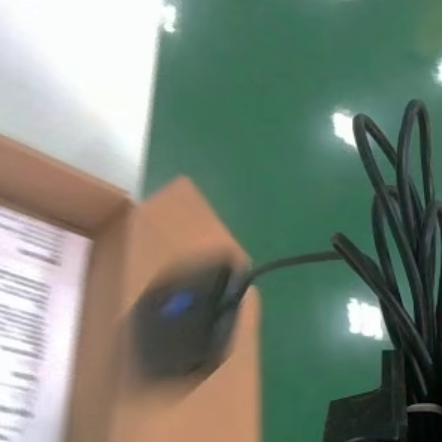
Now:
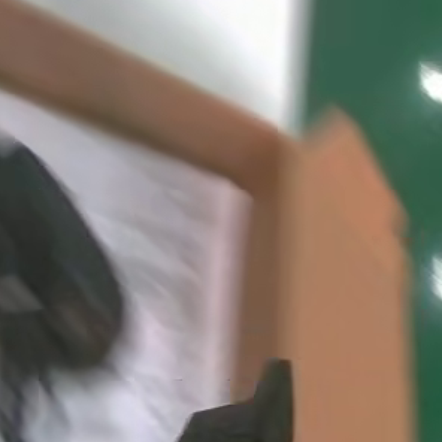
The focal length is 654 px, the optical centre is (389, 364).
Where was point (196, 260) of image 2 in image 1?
[43, 299]
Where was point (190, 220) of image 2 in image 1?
[39, 264]
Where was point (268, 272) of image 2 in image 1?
[107, 309]
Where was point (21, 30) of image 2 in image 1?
out of view
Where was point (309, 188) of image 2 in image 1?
[149, 237]
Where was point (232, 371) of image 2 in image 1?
[74, 394]
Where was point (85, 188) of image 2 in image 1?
out of view
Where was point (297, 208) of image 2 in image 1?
[135, 254]
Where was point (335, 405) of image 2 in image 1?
[172, 423]
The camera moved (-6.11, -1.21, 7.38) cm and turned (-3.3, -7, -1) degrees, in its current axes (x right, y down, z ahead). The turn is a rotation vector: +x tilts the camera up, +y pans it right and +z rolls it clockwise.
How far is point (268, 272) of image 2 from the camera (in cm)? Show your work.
In image 1: (107, 309)
Lens distortion: small
Corrected for the turn = (107, 309) rotated by (3.3, 7, 1) degrees = (197, 270)
Parallax in x = 197 - 268 = -71 px
Pixels from centre = 197 - 389 = -192 px
Depth = (focal length · move right - pixels from centre · move ahead) / parallax = (654 · (-6.11) - (-192) · 7.38) / (-71) = (-3995.94 - (-1416.96)) / (-71) = -2578.98 / (-71) = 36.3 cm
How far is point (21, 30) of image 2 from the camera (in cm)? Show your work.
In image 1: out of view, so can't triangulate
Estimated depth ≈ 29.3 cm
